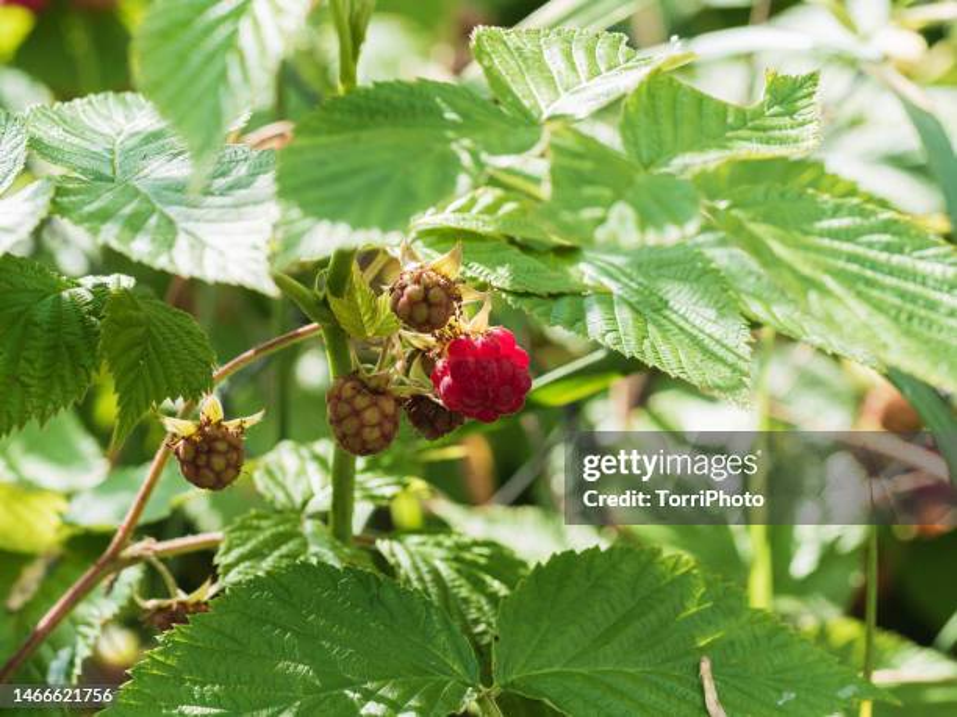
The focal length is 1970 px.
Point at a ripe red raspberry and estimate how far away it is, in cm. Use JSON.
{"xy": [483, 375], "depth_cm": 39.2}
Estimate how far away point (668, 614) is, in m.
0.45
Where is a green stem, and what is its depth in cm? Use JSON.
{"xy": [340, 369], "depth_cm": 41.4}
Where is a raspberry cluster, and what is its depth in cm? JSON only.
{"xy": [437, 355], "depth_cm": 40.8}
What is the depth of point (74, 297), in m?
0.41
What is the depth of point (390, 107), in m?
0.36
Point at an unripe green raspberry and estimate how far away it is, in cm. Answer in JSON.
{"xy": [362, 416], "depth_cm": 39.3}
